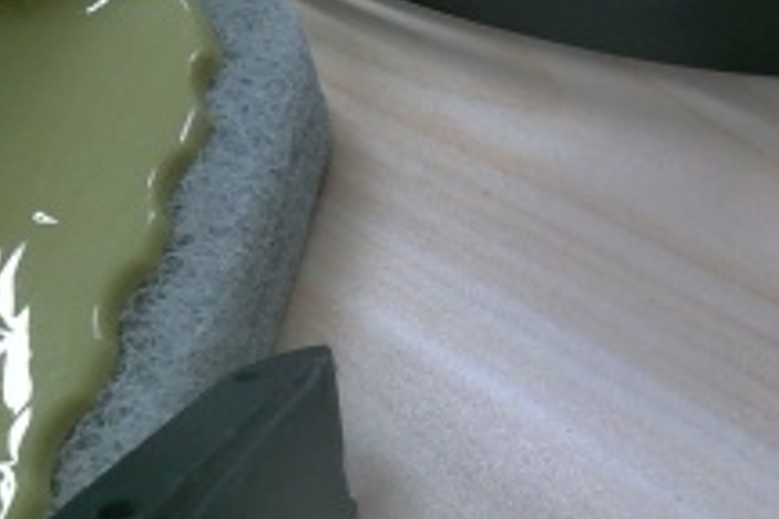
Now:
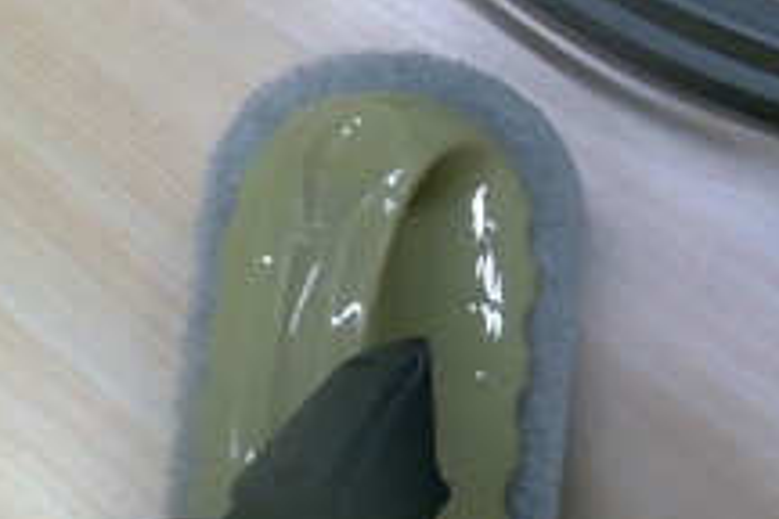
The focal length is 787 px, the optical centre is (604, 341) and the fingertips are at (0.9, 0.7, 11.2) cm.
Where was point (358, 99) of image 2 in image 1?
out of view
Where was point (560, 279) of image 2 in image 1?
[246, 138]
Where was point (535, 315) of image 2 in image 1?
[188, 172]
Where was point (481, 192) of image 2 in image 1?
out of view
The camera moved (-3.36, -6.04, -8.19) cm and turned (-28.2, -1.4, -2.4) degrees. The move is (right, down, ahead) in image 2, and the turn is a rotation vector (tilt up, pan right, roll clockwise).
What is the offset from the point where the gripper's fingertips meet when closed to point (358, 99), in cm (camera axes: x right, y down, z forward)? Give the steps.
Match in image 1: out of view, so can't triangulate
Estimated depth ~ 13.8 cm
Right of the camera = (x - centre x) * depth / focal length = (358 - 604) * 13.8 / 787 = -4.3 cm
Down from the camera = (y - centre y) * depth / focal length = (99 - 341) * 13.8 / 787 = -4.2 cm
Offset = (right, down, depth) - fingertips = (-4.3, -4.2, 13.8) - (0.9, 0.7, 11.2) = (-5.2, -4.9, 2.6) cm
Between the fingers? no
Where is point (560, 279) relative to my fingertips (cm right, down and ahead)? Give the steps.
Match in image 1: (246, 138)
Lens distortion: small
With the camera's turn undone = (246, 138) rotated by (28.2, 1.4, 2.4) degrees = (180, -400)
Shift in y = -400 - 279 = -679 px
Pixels from centre = -400 - 341 = -741 px
Depth = (focal length * move down - pixels from centre * move ahead) / shift = (787 * (-6.04) - (-741) * (-8.19)) / (-679) = (-4753.48 - 6068.79) / (-679) = -10822.27 / (-679) = 15.9 cm
Right of the camera = (x - centre x) * depth / focal length = (560 - 604) * 15.9 / 787 = -0.9 cm
Down from the camera = (y - centre y) * depth / focal length = (279 - 341) * 15.9 / 787 = -1.3 cm
Offset = (right, down, depth) - fingertips = (-0.9, -1.3, 15.9) - (0.9, 0.7, 11.2) = (-1.8, -2.0, 4.7) cm
Between the fingers? no
